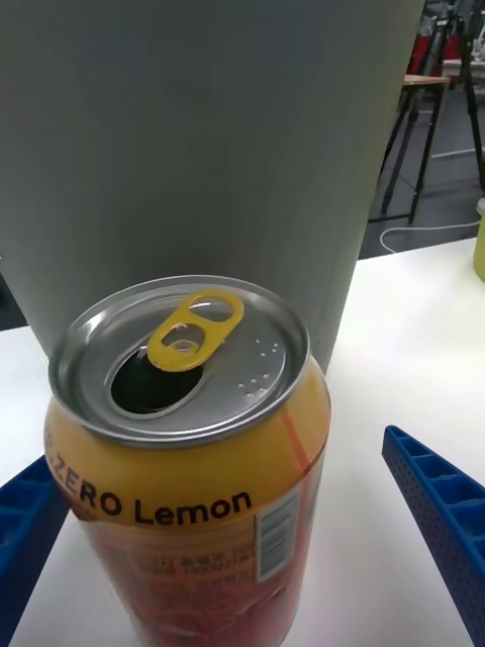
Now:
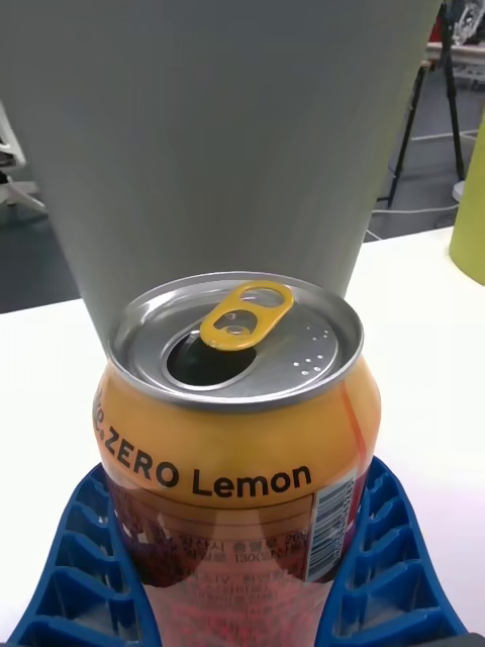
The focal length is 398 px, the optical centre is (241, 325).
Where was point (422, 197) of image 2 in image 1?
[445, 213]
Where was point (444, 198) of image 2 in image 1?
[469, 214]
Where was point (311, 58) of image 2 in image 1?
out of view
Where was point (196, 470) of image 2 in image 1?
moved
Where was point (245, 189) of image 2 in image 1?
[176, 175]
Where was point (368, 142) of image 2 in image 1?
[346, 114]
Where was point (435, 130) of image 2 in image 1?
[457, 147]
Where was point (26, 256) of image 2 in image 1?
hidden
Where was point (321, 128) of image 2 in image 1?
[273, 90]
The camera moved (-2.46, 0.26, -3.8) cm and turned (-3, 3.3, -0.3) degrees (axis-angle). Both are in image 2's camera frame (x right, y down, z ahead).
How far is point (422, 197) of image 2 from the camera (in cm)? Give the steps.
Match in image 1: (445, 213)
Lens distortion: small
Without the rotation = (445, 213) rotated by (3, -3.3, 0.3) degrees = (420, 195)
Parallax in x = 420 - 422 = -2 px, too small to triangulate
Estimated depth ≈ 231.3 cm
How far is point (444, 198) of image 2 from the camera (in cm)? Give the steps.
Match in image 1: (469, 214)
Lens distortion: small
Without the rotation = (469, 214) rotated by (3, -3.3, 0.3) degrees = (443, 196)
Parallax in y = 196 - 198 = -2 px, too small to triangulate
Estimated depth ≈ 231.2 cm
